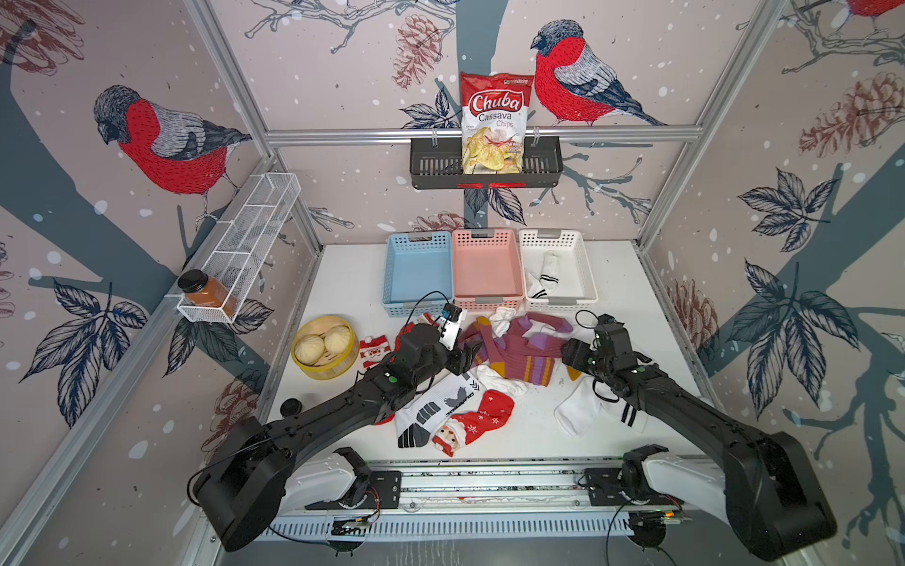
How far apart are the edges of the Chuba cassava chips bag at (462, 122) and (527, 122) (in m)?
0.167
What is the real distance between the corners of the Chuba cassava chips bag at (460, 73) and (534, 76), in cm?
18.7
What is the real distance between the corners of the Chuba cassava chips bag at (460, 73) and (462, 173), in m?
0.241
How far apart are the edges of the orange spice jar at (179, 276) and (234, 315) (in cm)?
11.4
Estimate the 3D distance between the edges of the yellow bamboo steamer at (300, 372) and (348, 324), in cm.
16.9
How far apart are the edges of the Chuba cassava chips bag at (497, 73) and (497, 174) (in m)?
0.250
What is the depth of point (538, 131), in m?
0.915
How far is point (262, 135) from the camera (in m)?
0.924
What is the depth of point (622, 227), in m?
1.229
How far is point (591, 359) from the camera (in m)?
0.774
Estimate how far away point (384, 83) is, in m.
0.880
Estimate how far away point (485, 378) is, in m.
0.892
